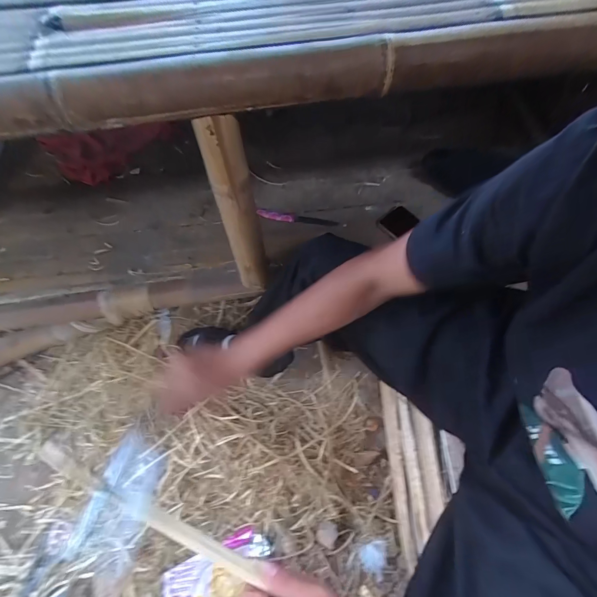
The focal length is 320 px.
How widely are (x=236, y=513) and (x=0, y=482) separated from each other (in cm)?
56.8

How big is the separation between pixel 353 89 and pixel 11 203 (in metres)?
0.876

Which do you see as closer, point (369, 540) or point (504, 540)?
point (504, 540)

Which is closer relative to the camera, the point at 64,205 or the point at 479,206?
the point at 479,206

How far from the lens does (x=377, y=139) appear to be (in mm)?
911

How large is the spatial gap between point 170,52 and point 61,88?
0.404 ft

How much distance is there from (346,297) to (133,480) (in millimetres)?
672

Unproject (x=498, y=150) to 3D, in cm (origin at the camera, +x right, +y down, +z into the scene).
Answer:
(44.9, -33.2, 72.9)

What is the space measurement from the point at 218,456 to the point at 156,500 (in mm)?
169

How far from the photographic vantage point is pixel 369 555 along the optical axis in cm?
65.9

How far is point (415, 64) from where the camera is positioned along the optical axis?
0.353 meters

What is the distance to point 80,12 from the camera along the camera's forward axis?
40.1 cm

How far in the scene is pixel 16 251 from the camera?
727 mm

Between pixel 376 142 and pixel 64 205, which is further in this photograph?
pixel 376 142

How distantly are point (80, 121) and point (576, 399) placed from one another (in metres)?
0.525

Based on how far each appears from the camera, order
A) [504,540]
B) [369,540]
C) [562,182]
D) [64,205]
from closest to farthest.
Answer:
[562,182], [504,540], [369,540], [64,205]

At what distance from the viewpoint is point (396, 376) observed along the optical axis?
50.0 cm

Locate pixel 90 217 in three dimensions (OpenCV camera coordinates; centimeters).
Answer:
(-48.9, -18.9, 76.2)

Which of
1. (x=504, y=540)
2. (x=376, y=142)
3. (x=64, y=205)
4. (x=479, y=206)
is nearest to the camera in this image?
(x=479, y=206)

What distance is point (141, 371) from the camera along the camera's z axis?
84.5 cm

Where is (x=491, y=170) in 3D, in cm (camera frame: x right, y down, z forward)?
(45.3, -30.2, 76.2)

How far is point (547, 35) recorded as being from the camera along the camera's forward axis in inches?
14.13

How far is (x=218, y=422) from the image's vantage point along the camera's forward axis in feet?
2.361
